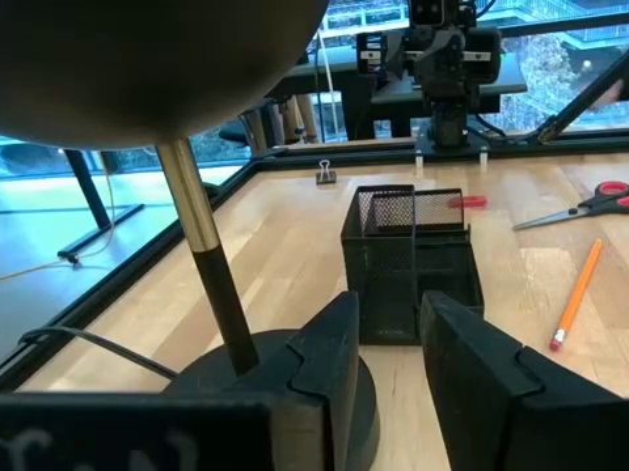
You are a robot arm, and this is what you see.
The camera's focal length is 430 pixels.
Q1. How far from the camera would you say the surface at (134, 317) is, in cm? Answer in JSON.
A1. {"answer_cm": 44.4}

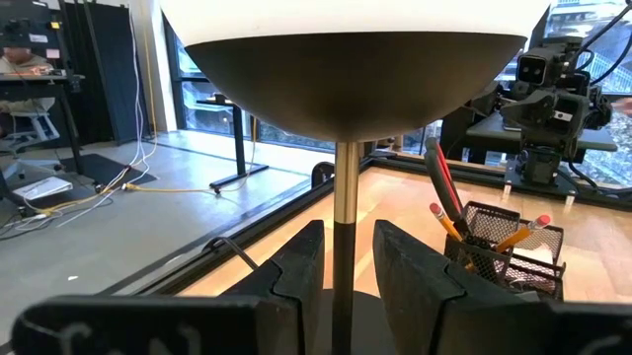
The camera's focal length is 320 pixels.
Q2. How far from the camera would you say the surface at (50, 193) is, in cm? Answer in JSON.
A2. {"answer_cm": 230.0}

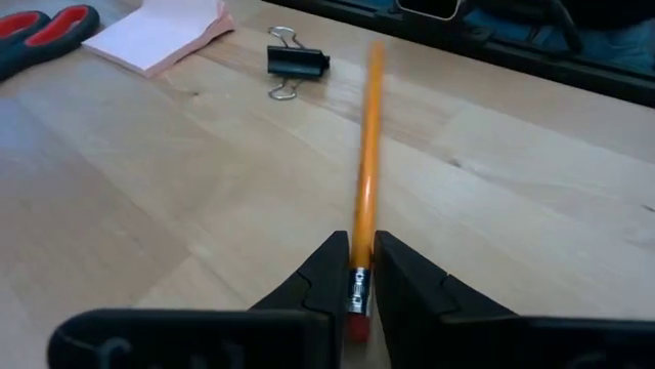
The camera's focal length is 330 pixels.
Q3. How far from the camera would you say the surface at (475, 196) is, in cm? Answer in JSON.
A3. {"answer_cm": 13.2}

